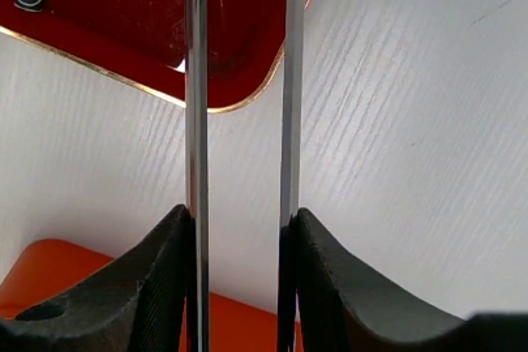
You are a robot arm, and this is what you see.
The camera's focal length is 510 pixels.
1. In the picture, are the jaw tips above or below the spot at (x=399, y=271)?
Above.
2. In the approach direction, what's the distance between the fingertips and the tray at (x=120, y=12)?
4.4 in.
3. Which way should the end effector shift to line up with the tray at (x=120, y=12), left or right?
Left.
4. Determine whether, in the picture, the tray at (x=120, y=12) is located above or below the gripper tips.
Above.
